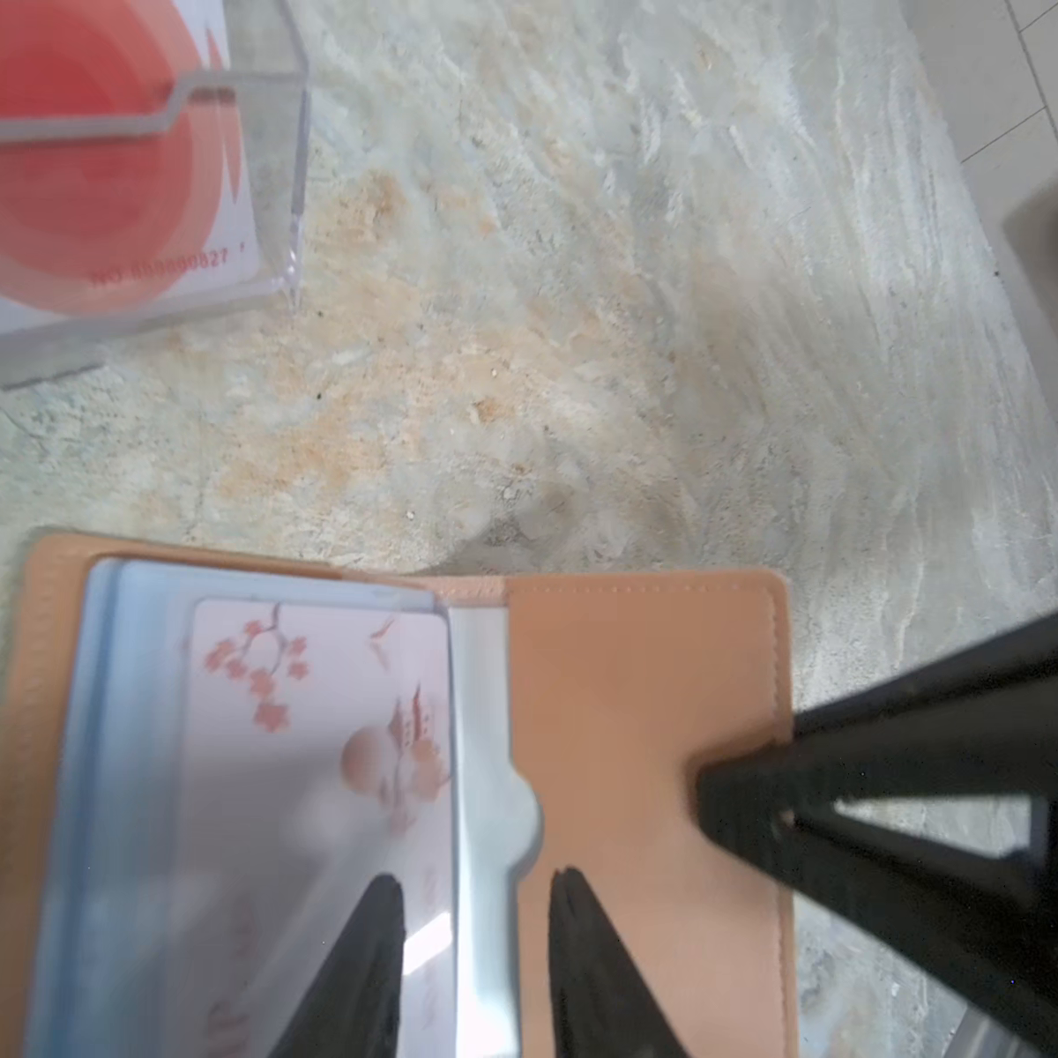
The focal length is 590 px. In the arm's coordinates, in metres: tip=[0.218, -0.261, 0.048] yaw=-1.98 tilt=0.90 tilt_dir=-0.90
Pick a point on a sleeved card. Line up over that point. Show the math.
Sleeved card: pixel (316, 723)
Where the gripper would land: (421, 868)
Offset right in the picture ≈ -0.021 m
Offset up in the picture ≈ 0.025 m
Picture right, in the arm's axes = (cos(yaw), sin(yaw)) = (cos(-1.98), sin(-1.98)) = (-0.398, -0.917)
Picture up, in the arm's axes = (-sin(yaw), cos(yaw)) = (0.917, -0.398)
Move = offset right * picture right + offset up * picture up = -0.021 * (-0.398, -0.917) + 0.025 * (0.917, -0.398) = (0.031, 0.009) m
New position = tip + move = (0.218, -0.261) + (0.031, 0.009) = (0.249, -0.252) m
Length of the move = sqrt(0.031^2 + 0.009^2) = 0.032 m
Lined up to begin with (within 0.02 m)? 0.032 >= 0.02, so no
